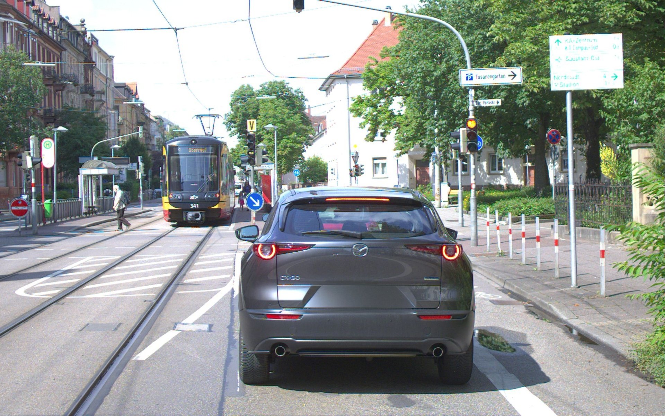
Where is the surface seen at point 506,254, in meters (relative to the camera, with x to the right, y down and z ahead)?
(3.59, 1.02, 24.14)

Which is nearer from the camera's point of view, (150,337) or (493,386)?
(493,386)

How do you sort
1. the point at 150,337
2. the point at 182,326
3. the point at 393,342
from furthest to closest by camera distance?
the point at 182,326 > the point at 150,337 > the point at 393,342

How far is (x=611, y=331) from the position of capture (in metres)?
13.0

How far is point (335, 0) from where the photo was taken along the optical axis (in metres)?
28.3

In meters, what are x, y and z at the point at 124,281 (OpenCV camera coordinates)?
(-3.31, 1.24, 19.10)

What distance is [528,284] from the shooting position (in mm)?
18008

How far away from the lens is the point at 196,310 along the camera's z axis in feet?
48.0

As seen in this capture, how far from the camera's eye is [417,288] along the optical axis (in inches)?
335

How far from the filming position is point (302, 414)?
26.6 feet

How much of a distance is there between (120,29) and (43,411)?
79.9 feet

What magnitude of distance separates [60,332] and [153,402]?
4534 mm

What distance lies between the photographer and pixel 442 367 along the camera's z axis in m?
9.04

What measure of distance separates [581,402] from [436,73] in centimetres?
4046

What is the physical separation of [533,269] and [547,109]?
27.2 meters

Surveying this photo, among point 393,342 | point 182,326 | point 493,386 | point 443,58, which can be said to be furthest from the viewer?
point 443,58

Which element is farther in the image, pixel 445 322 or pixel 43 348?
pixel 43 348

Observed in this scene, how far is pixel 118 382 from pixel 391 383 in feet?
7.05

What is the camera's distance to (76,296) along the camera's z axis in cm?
1664

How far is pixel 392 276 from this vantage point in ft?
27.7

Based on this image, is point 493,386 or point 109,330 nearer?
point 493,386

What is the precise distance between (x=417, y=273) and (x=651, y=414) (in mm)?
1907

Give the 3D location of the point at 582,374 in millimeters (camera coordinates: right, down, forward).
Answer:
(2124, 1426, 10009)
